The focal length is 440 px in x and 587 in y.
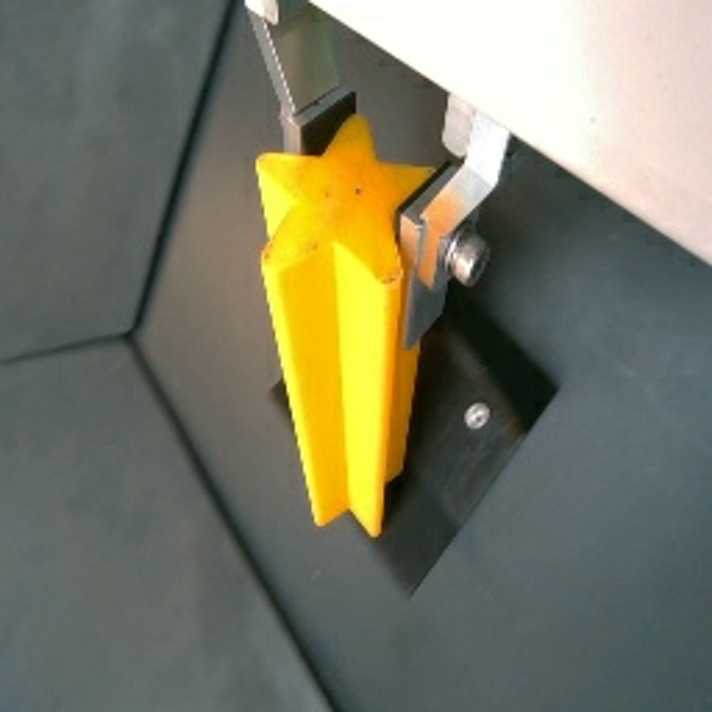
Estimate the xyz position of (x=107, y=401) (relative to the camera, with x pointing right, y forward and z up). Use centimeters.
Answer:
(-21.7, 38.9, -3.1)

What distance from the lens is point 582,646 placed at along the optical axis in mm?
212

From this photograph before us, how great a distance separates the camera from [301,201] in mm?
123

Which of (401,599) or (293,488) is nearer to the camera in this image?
(401,599)

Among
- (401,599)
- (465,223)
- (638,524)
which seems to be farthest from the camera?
(401,599)

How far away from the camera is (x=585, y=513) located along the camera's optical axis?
0.207 meters

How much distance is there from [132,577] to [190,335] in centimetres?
14.9

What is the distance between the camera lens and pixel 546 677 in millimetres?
223

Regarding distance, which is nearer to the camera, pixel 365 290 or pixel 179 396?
pixel 365 290

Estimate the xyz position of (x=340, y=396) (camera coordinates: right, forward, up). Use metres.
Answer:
(-0.003, 0.155, -0.011)

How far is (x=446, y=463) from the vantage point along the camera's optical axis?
0.778 ft

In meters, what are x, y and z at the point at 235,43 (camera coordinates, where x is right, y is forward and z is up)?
(-0.080, 0.307, 0.167)

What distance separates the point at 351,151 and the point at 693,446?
170 mm

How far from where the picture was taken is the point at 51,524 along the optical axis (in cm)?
35.2

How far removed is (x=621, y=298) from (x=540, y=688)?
155mm

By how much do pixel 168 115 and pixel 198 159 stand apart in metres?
0.031

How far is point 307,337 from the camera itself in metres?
0.130

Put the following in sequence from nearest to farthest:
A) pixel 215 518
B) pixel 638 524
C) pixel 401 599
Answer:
1. pixel 638 524
2. pixel 401 599
3. pixel 215 518

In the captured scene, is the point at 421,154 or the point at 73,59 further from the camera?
the point at 73,59

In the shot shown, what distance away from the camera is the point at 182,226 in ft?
1.170

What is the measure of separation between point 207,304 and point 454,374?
20.9 centimetres

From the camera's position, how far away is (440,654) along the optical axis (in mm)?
257

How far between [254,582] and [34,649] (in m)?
0.165
